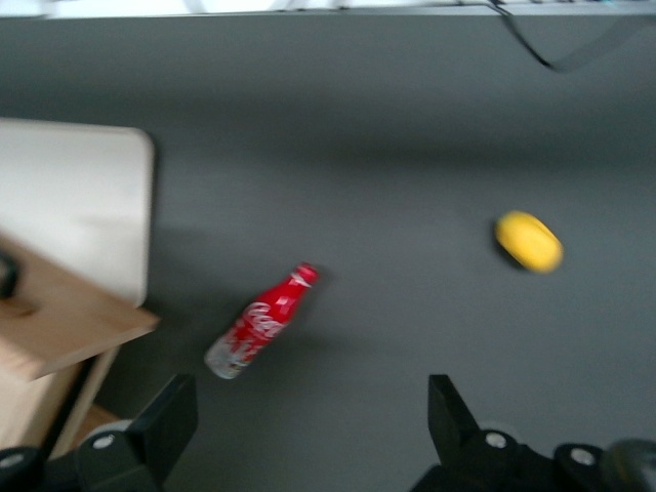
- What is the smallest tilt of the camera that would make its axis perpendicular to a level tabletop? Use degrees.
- 7°
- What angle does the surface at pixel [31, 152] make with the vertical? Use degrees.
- 90°
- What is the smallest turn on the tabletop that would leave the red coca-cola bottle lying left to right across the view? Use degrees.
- 47°
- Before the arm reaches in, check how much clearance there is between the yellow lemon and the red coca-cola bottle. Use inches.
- 9 inches
